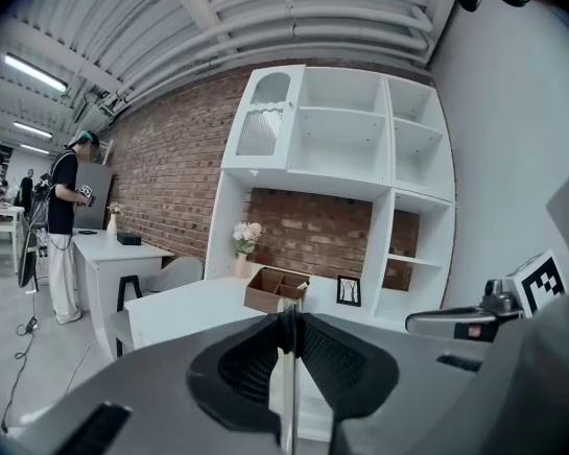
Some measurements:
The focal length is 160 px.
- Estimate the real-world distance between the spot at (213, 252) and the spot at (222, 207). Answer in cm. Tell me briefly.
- approx 21.1 centimetres
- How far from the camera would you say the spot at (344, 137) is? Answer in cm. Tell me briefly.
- Maybe 75.4 centimetres.
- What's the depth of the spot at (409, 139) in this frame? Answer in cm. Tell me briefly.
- It's 59.6 centimetres away.
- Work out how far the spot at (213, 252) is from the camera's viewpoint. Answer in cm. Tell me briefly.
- I'd estimate 67.6 centimetres.
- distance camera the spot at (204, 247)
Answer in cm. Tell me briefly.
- I'd say 101.9 centimetres.
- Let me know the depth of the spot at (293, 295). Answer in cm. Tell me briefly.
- That's 50.3 centimetres.
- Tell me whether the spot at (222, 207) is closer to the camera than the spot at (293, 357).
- no
